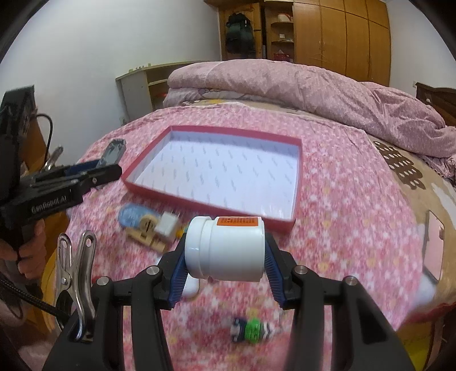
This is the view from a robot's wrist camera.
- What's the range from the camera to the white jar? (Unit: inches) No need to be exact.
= 3
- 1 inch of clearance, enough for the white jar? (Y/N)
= N
